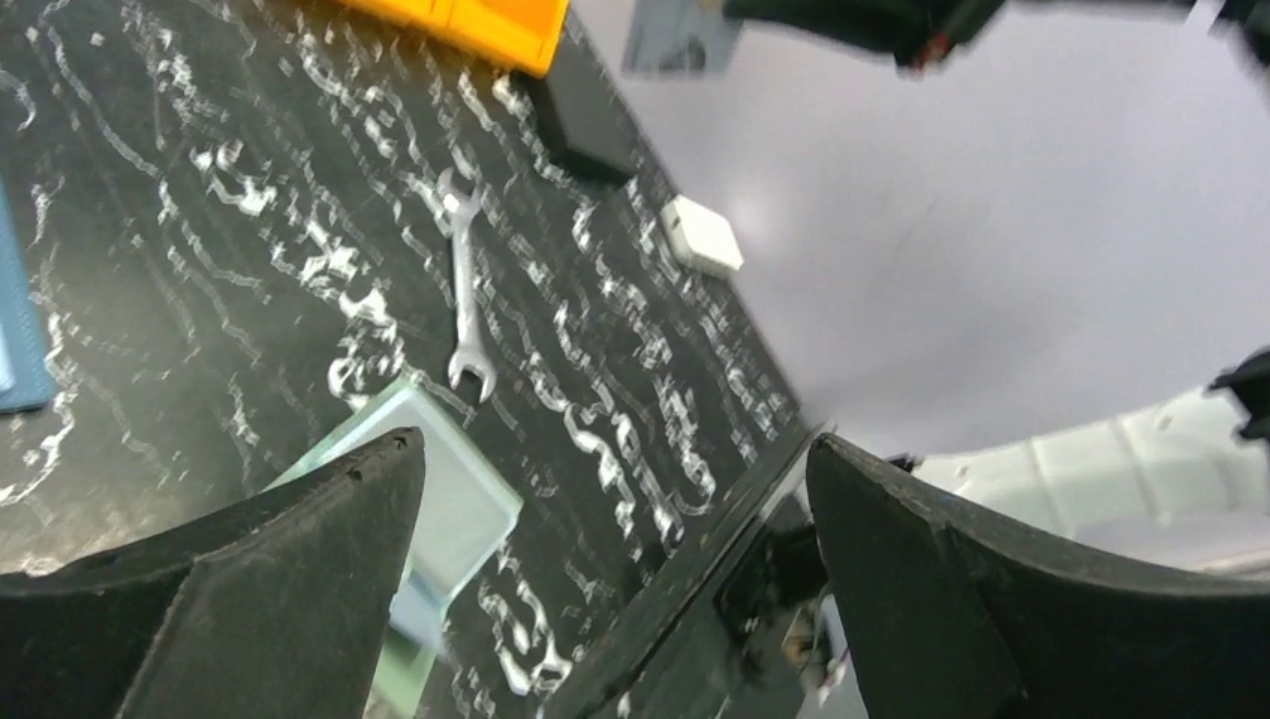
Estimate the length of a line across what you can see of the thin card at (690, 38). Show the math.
Actual size ≈ 5.0 cm
Edge pixels: (628, 38), (739, 38)
Apparent size = 739 − 628 = 111 px
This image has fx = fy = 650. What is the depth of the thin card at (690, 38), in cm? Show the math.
Depth = focal length × actual size / apparent size = 650 × 5.0 / 111 = 29.3 cm
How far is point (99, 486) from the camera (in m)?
0.245
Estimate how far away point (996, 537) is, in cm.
8.4
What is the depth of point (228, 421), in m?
0.291
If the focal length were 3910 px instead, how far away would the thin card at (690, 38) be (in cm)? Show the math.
Depth = focal length × actual size / apparent size = 3910 × 5.0 / 111 = 176.1 cm
